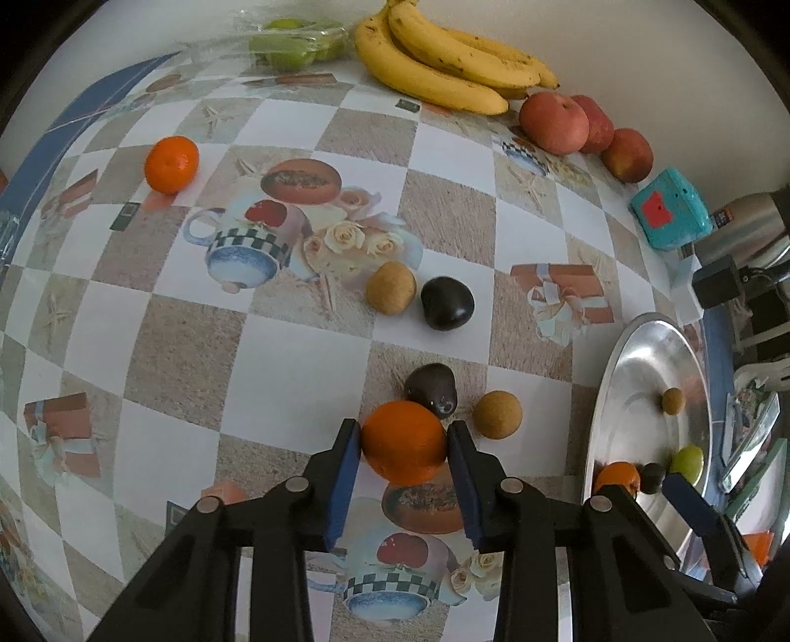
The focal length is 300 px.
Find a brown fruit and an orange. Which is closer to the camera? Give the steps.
Brown fruit: at (390, 288), depth ≈ 14.3 cm
Orange: at (404, 442), depth ≈ 10.9 cm
Depths: 10.9 < 14.3
Closer: orange
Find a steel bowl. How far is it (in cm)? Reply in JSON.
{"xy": [651, 359], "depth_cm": 20.3}
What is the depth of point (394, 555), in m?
0.130
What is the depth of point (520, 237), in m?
0.194
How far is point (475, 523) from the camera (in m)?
0.069
